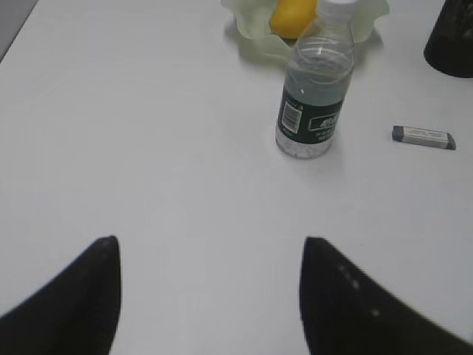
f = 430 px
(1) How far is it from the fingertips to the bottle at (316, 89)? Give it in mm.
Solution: 294 millimetres.
